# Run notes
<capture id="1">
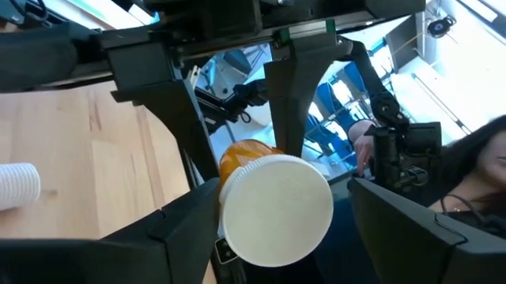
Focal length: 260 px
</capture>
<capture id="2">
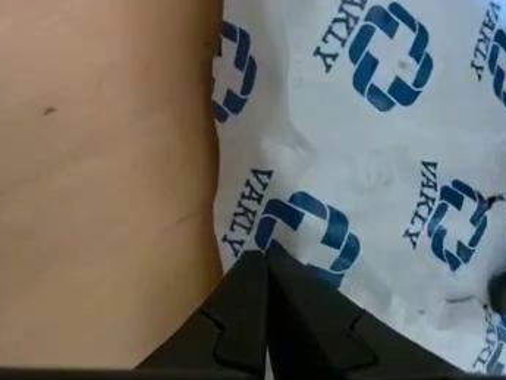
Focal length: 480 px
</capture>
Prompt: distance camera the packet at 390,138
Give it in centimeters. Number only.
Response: 12.2

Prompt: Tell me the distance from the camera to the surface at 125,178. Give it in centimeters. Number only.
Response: 11.2

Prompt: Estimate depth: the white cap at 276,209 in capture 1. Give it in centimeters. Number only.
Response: 9.5

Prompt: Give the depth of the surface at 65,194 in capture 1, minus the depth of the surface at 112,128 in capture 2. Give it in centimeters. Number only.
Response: 22.2

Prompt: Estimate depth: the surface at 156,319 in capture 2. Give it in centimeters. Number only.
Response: 11.9

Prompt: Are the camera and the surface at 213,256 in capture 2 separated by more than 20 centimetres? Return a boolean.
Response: false

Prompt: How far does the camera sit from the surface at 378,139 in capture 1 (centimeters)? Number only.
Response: 56.1

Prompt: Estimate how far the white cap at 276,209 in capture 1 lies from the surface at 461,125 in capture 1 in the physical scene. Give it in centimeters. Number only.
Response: 475.4

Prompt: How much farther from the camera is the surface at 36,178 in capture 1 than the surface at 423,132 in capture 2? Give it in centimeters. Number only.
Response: 15.2

